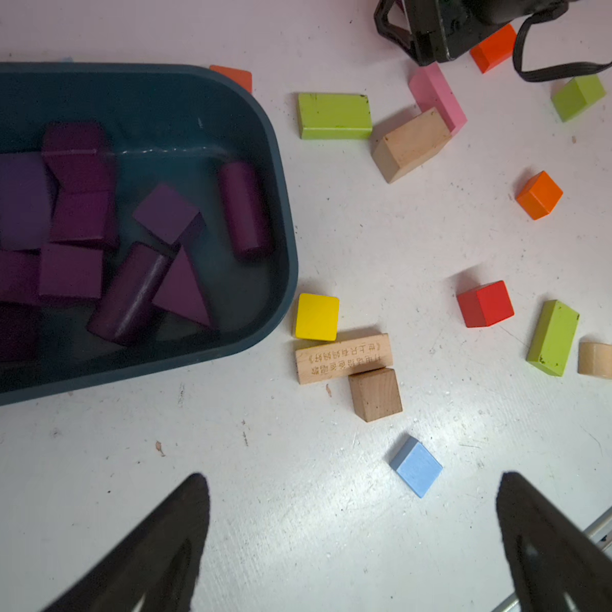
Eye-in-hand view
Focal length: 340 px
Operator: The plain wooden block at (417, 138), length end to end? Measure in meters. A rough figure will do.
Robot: Around 0.07 meters
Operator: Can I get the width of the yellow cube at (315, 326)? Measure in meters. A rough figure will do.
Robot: Around 0.03 meters
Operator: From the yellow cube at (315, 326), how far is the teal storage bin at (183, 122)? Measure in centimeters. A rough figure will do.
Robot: Around 16 centimeters
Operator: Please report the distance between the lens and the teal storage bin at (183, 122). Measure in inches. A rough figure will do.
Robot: Around 9 inches
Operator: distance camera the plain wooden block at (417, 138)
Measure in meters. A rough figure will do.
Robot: Around 0.28 meters
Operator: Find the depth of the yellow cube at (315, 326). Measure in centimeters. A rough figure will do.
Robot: Around 24 centimeters
